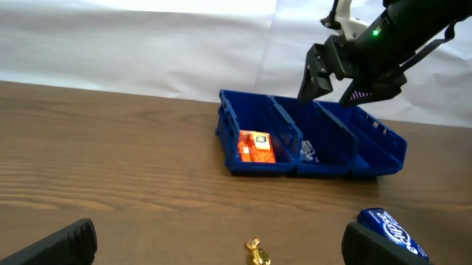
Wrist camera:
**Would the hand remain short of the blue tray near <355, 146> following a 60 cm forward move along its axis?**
No

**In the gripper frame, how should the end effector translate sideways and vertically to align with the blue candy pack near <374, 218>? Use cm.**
Right: 19.7 cm / down: 16.2 cm

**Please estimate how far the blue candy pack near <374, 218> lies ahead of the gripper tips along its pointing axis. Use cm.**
Roughly 19.5 cm

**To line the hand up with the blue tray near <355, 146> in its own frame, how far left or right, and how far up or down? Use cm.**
Right: 20.2 cm / down: 10.9 cm

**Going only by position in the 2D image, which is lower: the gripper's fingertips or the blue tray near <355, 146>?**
The gripper's fingertips

